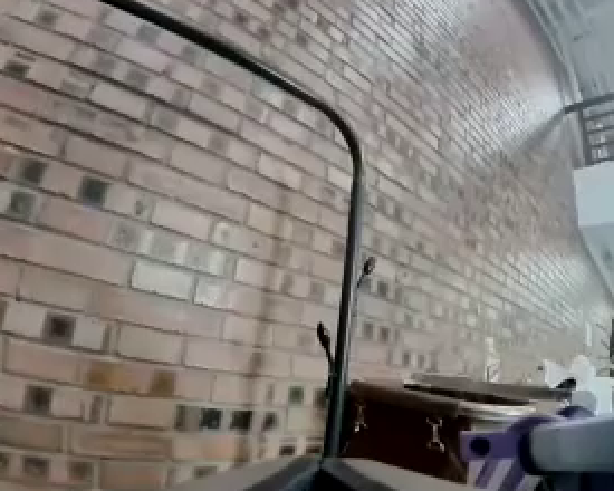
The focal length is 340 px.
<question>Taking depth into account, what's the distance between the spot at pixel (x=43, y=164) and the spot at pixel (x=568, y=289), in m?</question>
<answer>Somewhere around 3.207 metres.</answer>
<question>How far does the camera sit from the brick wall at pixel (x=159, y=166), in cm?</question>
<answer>It's roughly 63.4 centimetres from the lens.</answer>
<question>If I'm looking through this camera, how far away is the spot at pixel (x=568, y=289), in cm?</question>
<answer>It's about 232.7 centimetres away.</answer>
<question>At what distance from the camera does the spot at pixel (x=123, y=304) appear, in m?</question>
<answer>About 0.555 metres from the camera.</answer>
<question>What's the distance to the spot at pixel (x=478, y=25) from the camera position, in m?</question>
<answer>1.894 metres or so.</answer>
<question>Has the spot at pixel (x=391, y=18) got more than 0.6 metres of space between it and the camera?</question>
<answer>Yes</answer>
